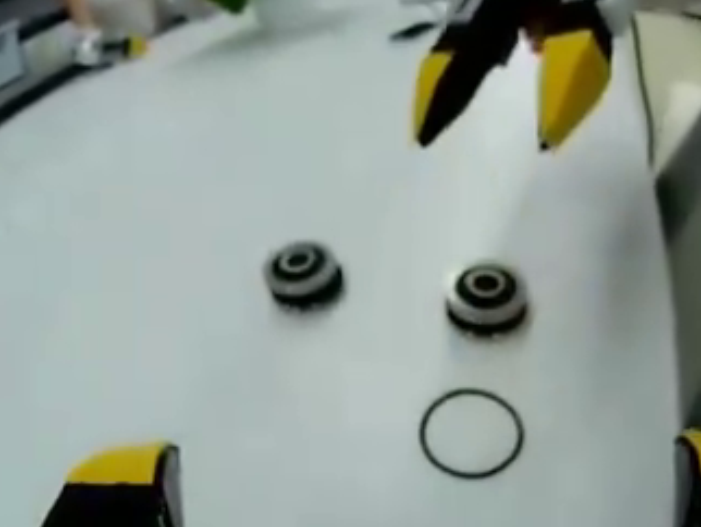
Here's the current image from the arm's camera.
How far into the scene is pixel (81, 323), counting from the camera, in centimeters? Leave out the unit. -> 27.4
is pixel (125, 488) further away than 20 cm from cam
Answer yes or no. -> No
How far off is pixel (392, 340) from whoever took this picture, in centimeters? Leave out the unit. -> 23.0
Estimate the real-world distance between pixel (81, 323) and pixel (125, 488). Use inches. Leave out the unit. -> 9.2
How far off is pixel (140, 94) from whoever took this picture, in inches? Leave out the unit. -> 26.2
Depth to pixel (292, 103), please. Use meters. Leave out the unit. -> 0.502
